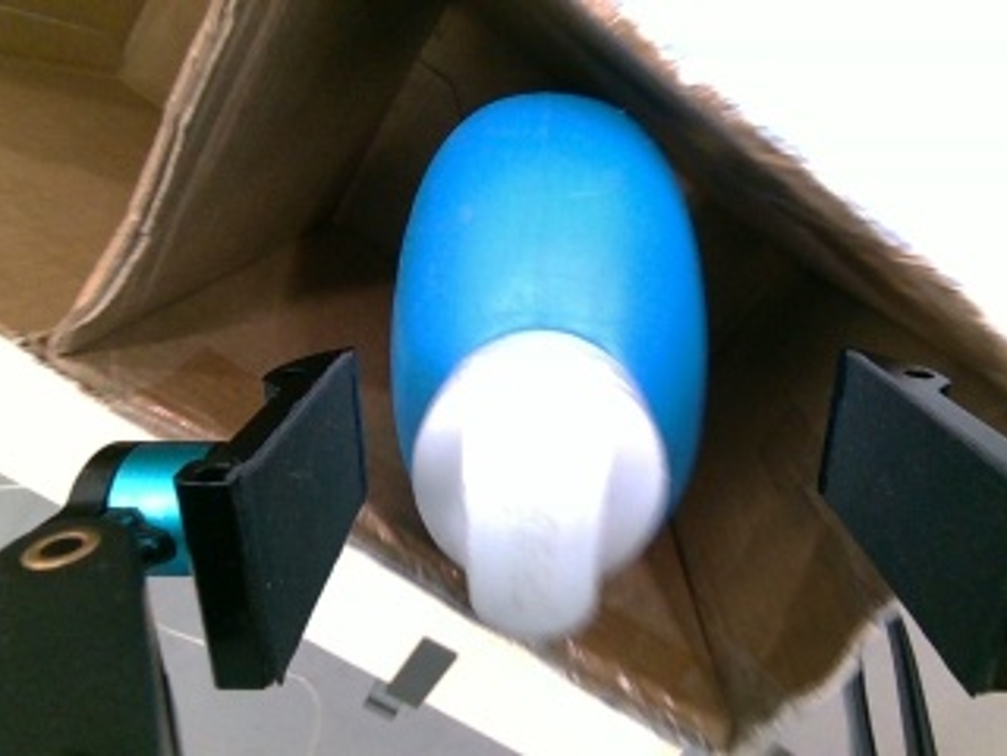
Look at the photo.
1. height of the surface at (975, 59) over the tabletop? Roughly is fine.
About 0 cm.
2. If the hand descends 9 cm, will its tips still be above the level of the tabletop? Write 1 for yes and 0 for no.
1.
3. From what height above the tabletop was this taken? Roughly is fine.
About 28 cm.
